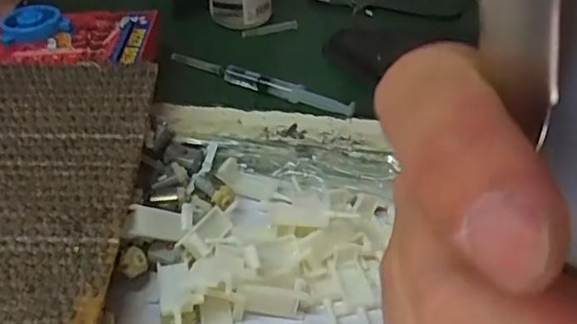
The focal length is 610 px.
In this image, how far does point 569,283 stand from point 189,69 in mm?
477

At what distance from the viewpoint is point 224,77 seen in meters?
0.531

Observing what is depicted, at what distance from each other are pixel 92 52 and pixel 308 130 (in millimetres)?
178

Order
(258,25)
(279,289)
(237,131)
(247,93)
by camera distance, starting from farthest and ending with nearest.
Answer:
(258,25) > (247,93) > (237,131) > (279,289)

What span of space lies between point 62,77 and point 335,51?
26.1cm

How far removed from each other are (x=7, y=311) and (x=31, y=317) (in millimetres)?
13

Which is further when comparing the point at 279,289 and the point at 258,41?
the point at 258,41

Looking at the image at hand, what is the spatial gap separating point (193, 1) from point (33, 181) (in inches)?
11.74

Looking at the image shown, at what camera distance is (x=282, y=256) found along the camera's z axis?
14.68 inches

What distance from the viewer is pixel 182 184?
42.4 cm

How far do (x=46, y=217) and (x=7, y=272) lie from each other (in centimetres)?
4.0

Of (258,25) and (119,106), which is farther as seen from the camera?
(258,25)

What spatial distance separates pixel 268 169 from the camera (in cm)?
44.9

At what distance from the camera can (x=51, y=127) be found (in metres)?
0.402

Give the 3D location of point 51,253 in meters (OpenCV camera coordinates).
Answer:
(-0.128, 0.050, 0.330)

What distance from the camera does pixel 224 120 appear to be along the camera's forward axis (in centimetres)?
46.9

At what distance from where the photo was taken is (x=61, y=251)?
332 millimetres

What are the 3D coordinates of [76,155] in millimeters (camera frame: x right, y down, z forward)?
(-133, -4, 384)

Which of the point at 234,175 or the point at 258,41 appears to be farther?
the point at 258,41

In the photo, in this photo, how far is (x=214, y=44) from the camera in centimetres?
59.2

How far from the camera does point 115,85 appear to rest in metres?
0.424

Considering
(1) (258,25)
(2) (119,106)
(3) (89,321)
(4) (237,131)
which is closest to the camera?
(3) (89,321)

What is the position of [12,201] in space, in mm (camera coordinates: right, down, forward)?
(-161, 23, 356)
